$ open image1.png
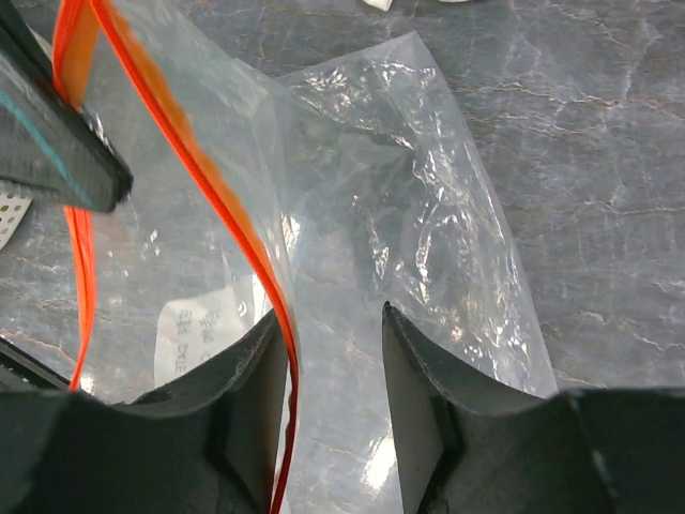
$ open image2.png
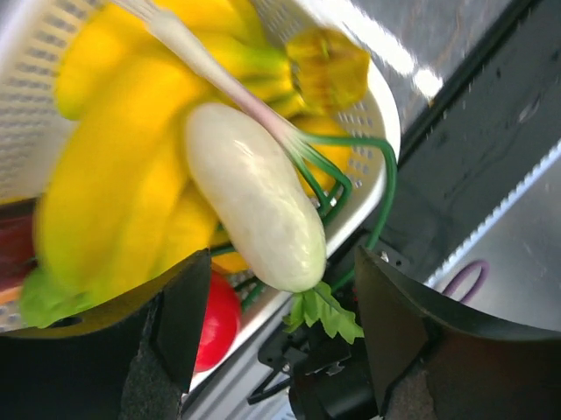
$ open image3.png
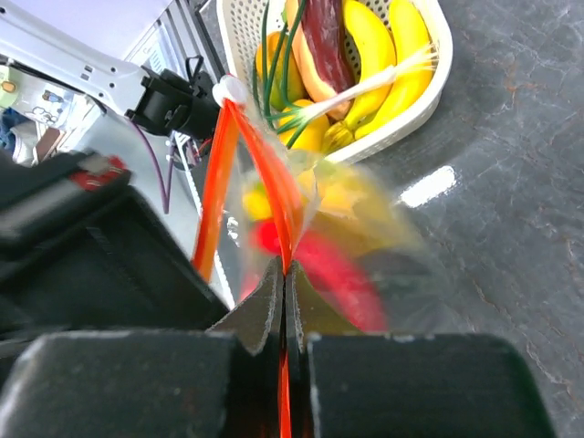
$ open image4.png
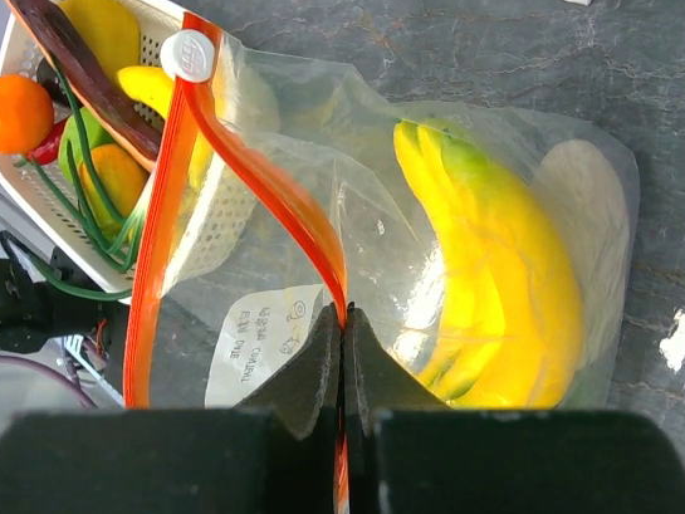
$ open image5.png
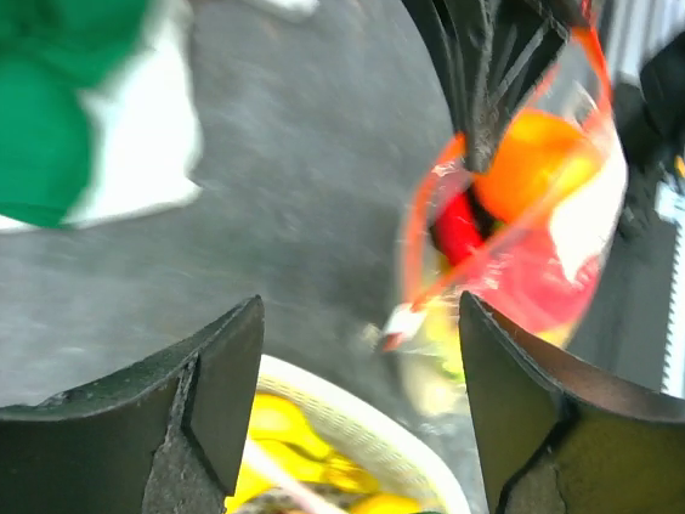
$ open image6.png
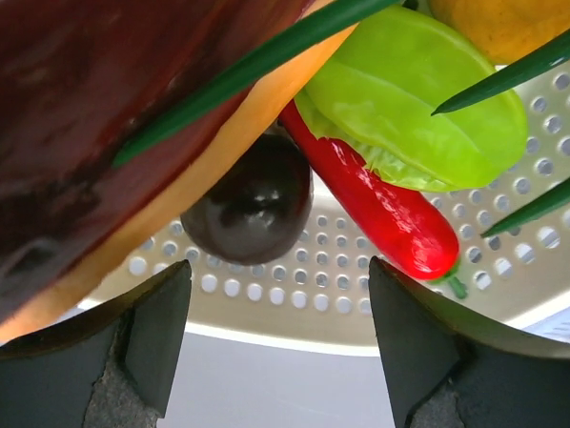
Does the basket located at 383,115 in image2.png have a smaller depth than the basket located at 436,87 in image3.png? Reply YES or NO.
YES
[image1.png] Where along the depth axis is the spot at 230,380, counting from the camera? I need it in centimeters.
8.4 cm
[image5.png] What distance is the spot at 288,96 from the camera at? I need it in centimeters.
51.7 cm
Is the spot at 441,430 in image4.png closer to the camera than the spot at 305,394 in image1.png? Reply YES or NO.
YES
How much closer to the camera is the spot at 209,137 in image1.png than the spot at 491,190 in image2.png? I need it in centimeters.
5.0 cm
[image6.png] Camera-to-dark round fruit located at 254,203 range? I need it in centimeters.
15.7 cm
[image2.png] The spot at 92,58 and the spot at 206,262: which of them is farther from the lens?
the spot at 92,58
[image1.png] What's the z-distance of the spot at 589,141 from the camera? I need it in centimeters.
24.9 cm
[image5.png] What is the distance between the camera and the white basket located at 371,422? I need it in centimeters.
32.1 cm
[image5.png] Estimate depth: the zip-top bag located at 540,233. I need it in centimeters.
25.5 cm
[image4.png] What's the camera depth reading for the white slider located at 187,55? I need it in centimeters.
15.3 cm
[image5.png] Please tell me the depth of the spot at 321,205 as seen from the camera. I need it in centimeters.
47.3 cm
